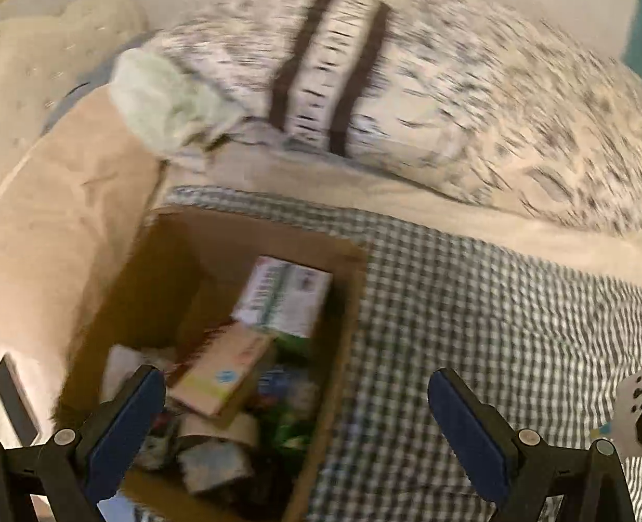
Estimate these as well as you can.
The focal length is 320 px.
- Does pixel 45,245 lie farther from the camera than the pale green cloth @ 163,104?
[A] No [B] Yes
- A
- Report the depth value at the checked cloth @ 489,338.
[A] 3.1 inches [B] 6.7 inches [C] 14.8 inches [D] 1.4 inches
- C
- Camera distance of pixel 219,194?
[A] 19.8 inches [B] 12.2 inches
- A
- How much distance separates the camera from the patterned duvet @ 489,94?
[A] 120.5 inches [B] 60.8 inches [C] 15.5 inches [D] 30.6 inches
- C
